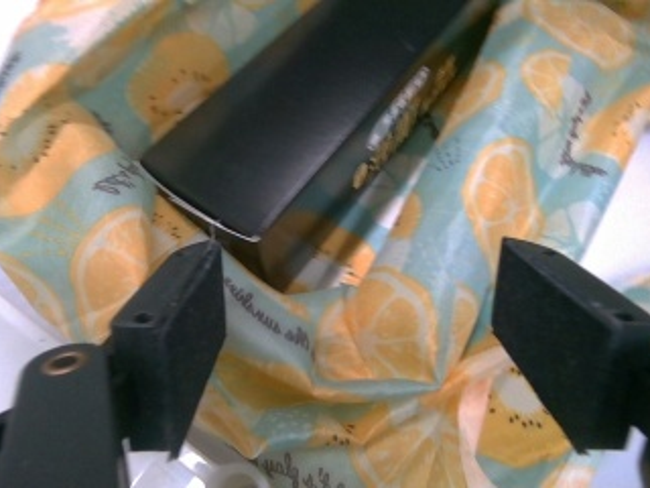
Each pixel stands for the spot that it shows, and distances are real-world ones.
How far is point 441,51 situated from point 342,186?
0.214ft

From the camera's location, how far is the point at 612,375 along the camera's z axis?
6.7 centimetres

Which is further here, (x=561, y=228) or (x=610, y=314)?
(x=561, y=228)

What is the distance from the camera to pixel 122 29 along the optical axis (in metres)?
0.125

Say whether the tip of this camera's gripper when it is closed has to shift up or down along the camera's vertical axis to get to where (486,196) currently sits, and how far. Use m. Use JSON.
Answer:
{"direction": "up", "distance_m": 0.022}

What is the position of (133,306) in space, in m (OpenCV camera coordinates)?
(-0.031, 0.010, 0.071)

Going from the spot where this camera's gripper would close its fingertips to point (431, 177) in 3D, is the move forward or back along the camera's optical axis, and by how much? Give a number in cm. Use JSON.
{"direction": "forward", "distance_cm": 3.4}

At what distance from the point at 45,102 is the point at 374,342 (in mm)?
106

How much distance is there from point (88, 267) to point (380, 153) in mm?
113

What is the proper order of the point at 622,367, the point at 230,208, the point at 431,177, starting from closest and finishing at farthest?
the point at 622,367 < the point at 230,208 < the point at 431,177

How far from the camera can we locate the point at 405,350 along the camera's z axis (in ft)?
0.376

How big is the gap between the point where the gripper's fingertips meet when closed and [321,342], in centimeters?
2.1

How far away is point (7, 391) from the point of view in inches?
5.96

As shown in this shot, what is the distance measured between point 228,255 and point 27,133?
59 mm

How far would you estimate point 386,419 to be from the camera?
0.112 meters

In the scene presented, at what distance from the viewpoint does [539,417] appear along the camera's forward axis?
0.439 ft

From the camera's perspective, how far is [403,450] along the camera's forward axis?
0.366 ft

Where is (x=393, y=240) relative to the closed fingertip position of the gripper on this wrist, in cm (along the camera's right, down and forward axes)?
(1.4, -0.9, 2.6)

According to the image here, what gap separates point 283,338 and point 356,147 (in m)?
0.068

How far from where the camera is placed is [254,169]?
0.433 ft

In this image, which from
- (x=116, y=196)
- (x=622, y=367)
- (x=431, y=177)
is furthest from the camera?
(x=431, y=177)

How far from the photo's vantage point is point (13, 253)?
0.328 ft

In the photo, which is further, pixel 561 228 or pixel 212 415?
pixel 561 228

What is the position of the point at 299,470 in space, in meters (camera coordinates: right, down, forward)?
(-0.006, 0.057, 0.111)

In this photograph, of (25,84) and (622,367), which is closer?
(622,367)

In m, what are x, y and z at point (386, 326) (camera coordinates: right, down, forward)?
(0.017, 0.022, 0.120)

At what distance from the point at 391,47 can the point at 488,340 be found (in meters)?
0.106
